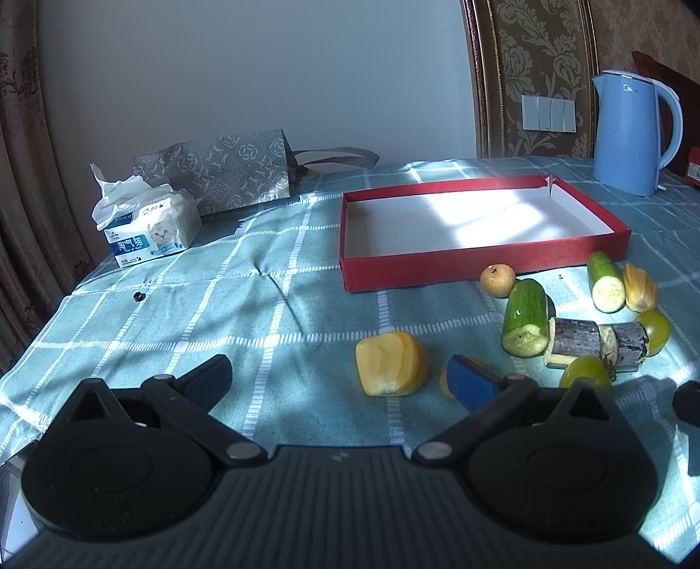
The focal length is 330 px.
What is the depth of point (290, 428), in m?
0.179
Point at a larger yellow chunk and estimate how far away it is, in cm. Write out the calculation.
Position in the image: (392, 360)
Opposite edges: (358, 371), (427, 357)
Span in the image = sqrt((427 - 358)^2 + (371 - 357)^2) = 70 px
Physical span: about 4.3 cm
Depth = focal length * physical span / span in the image = 330 * 4.3 / 70 = 20.3 cm
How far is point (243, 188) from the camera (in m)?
0.506
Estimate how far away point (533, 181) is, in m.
0.399
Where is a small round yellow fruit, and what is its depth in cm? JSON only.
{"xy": [497, 279], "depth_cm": 24.0}
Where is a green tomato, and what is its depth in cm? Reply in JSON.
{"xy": [589, 368], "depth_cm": 14.0}
